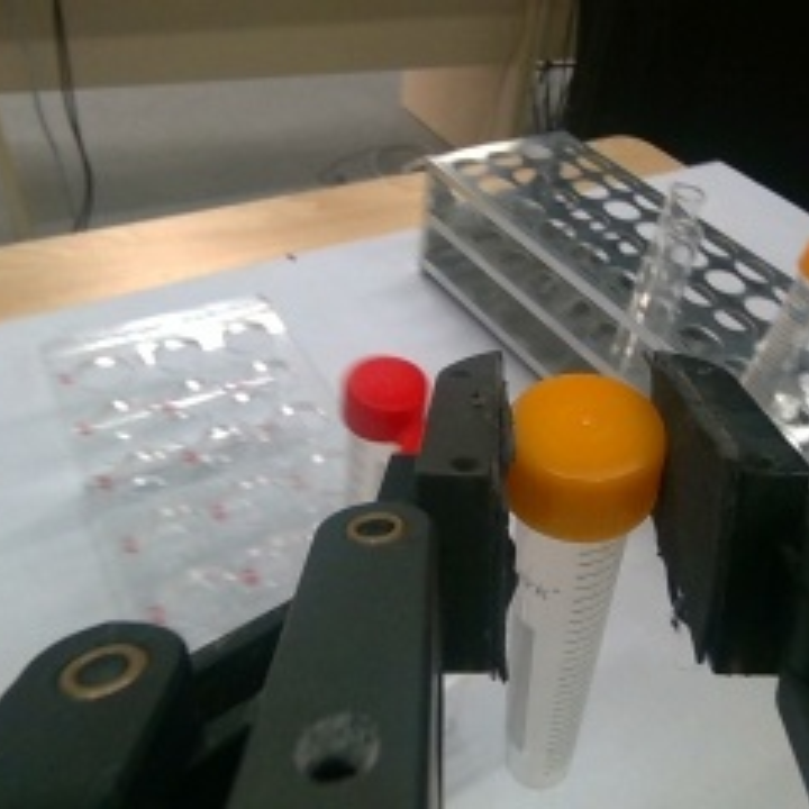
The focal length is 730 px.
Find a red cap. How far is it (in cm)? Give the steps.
Pixel: (385, 382)
Edge pixels: (378, 438), (390, 358)
Size in the image = sqrt((390 - 378)^2 + (438 - 358)^2) = 81 px
Real size ≈ 2.0 cm
Distance from the camera = focal length * real size / size in the image = 730 * 2.0 / 81 = 18.0 cm
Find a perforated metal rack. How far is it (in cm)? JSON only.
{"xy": [541, 210], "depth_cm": 36.4}
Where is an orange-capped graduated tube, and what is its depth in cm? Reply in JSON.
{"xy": [584, 480], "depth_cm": 9.6}
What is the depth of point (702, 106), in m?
1.33
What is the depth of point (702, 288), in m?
0.33
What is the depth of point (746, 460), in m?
0.08
